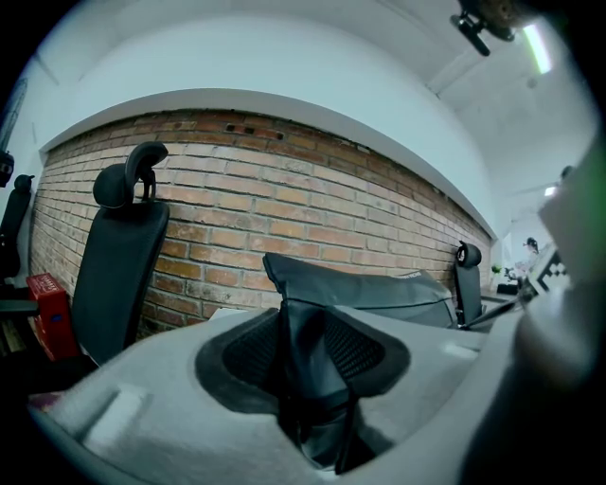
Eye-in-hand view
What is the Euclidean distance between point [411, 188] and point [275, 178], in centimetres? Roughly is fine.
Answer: 69 cm
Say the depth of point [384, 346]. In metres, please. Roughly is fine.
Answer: 0.05 m
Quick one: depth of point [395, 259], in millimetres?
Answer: 561 mm
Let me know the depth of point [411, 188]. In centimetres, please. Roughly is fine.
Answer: 62 cm
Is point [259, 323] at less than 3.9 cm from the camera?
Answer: no
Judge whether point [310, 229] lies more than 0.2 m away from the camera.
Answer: yes
